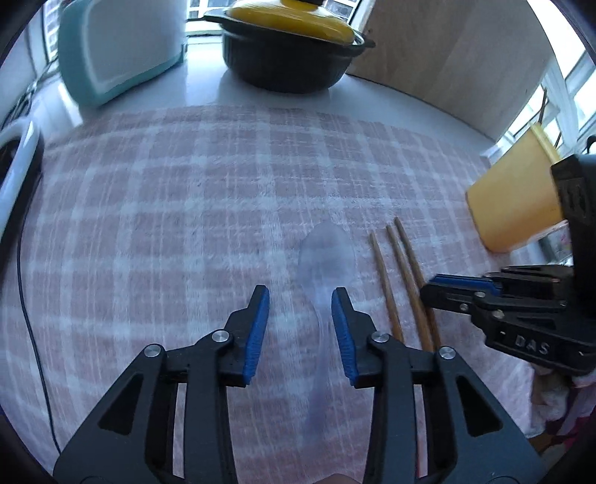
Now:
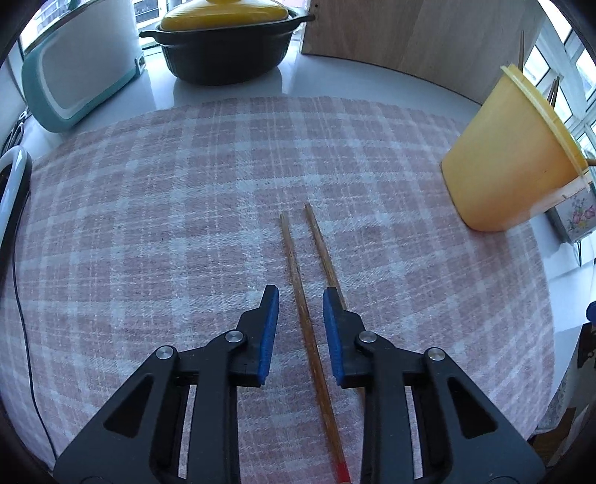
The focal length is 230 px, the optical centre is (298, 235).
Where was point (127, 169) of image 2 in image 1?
[192, 164]
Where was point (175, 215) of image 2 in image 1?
[267, 224]
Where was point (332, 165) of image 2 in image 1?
[397, 191]
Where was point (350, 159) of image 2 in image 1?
[409, 187]
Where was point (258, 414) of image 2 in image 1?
[356, 417]
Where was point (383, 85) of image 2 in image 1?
[416, 115]
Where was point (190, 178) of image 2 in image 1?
[277, 187]
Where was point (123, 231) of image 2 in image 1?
[198, 237]
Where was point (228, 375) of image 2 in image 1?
on the gripper
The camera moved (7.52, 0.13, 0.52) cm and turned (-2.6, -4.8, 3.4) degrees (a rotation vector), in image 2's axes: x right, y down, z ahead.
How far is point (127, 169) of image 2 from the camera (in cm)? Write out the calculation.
Match in image 1: (192, 164)
Lens distortion: too large to triangulate
Depth ≈ 14.5 cm
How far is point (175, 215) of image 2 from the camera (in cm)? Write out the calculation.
Match in image 1: (267, 224)
Lens distortion: too large to triangulate
Depth ≈ 13.9 cm
